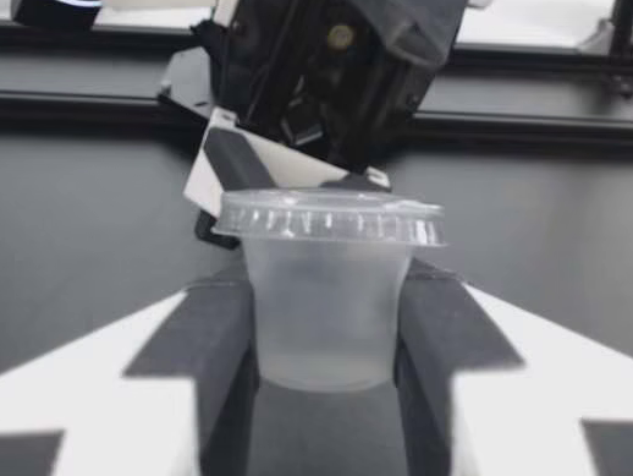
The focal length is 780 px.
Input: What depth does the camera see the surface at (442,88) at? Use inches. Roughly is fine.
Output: roughly 27 inches
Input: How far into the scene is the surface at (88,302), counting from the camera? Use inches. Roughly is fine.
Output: roughly 17 inches
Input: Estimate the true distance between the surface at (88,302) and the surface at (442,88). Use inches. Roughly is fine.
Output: roughly 15 inches
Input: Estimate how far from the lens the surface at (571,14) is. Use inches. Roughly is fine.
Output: roughly 32 inches
